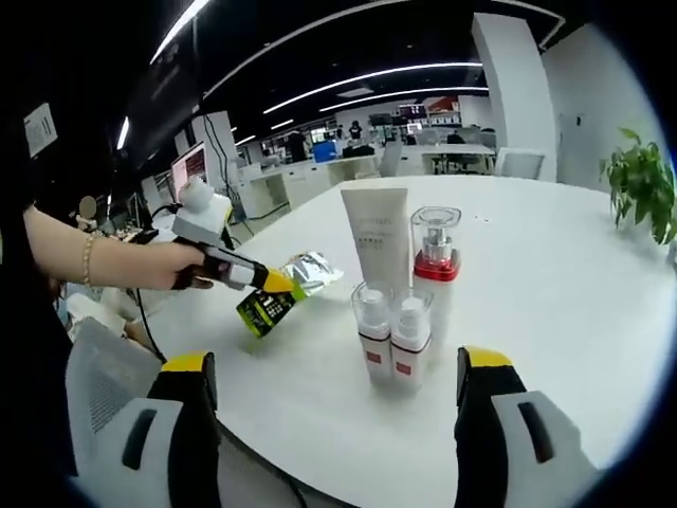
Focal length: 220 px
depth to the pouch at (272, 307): 29.8 cm
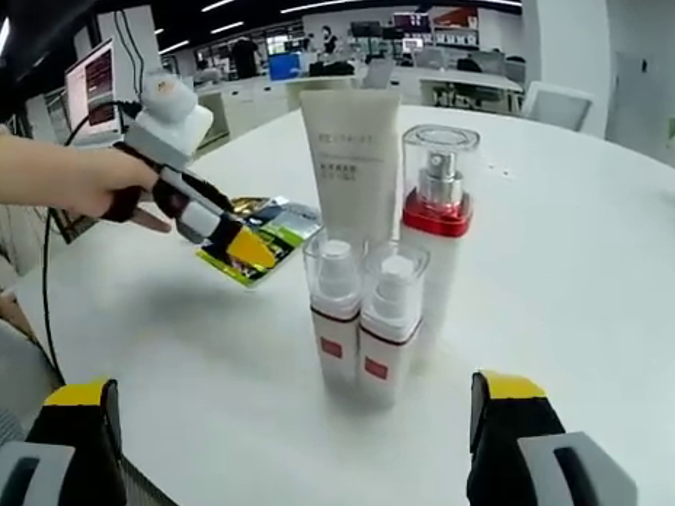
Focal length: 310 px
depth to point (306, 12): 451.4 cm
